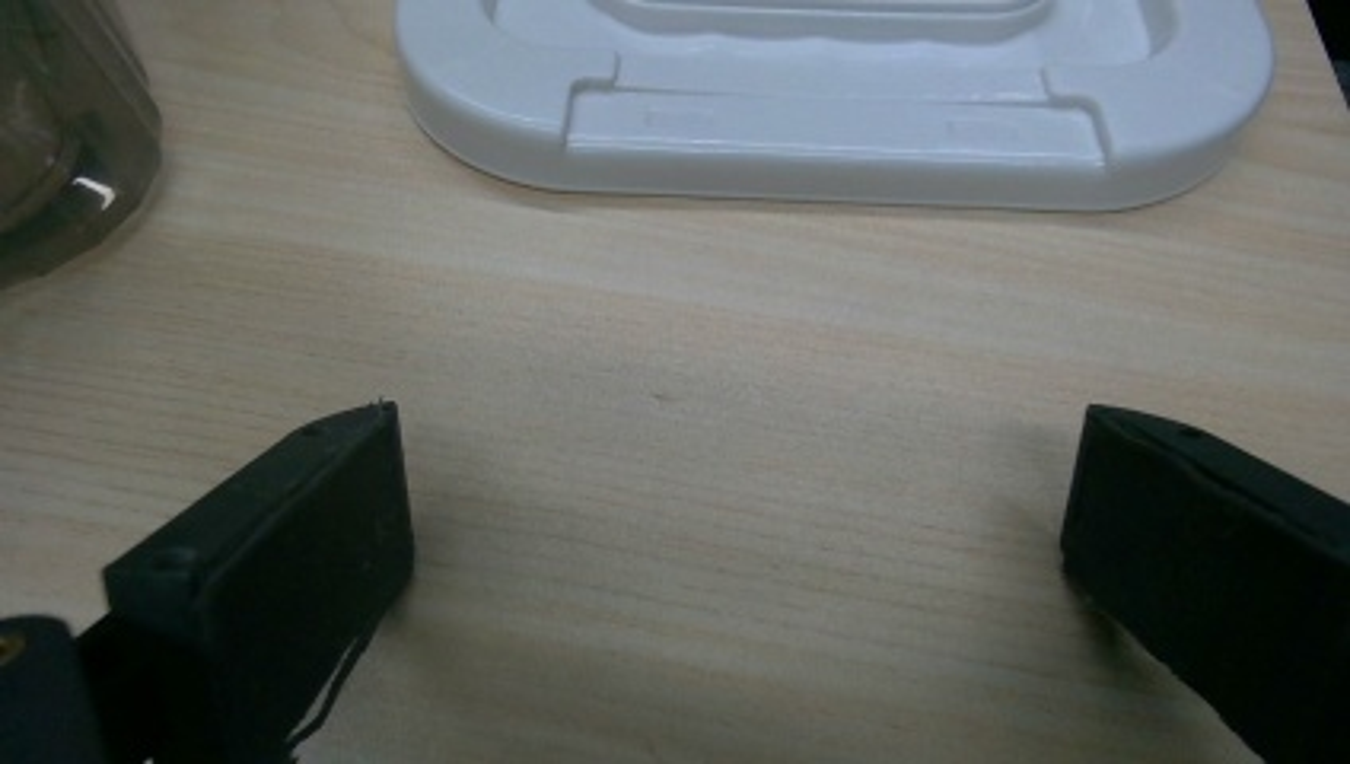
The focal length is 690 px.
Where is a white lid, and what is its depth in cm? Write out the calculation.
Pixel: (1049, 103)
Opposite edges: (412, 105), (1259, 105)
Span in the image = 1259 - 412 = 847 px
True span ~ 15.2 cm
Distance = focal length * true span / span in the image = 690 * 15.2 / 847 = 12.4 cm
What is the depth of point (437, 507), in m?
0.101
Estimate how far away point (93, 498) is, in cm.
10.1
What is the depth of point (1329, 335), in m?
0.114
